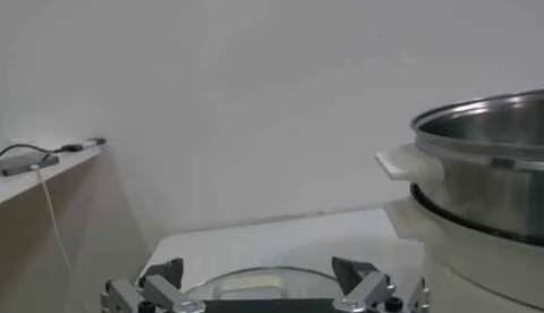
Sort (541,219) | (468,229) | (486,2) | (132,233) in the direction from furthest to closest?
(132,233)
(486,2)
(468,229)
(541,219)

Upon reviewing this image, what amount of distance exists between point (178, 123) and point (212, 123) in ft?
0.22

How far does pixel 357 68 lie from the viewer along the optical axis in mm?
700

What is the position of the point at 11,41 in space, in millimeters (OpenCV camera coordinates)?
(-492, -218, 670)

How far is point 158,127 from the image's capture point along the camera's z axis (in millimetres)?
714

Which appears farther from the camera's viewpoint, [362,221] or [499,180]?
[362,221]

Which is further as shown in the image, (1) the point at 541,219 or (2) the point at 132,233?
(2) the point at 132,233

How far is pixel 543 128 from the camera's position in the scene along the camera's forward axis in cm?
48.5

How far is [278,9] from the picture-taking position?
673mm

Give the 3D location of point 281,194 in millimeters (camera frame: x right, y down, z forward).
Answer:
(17, 77, 752)

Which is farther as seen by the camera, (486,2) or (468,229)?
(486,2)

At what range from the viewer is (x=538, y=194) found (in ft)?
0.90

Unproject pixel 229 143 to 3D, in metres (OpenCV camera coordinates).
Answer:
(-0.084, -0.025, 0.725)

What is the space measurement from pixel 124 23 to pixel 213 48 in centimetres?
16.9

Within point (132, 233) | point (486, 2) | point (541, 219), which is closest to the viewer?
point (541, 219)

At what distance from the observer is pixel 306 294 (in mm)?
503

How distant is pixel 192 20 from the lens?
67.2 centimetres

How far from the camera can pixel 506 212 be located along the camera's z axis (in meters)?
0.29

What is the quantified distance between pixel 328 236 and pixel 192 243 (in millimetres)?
257

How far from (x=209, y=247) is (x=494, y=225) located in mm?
483

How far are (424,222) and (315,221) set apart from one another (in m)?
0.37

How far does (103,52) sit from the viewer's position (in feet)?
2.23

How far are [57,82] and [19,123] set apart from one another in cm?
11.9
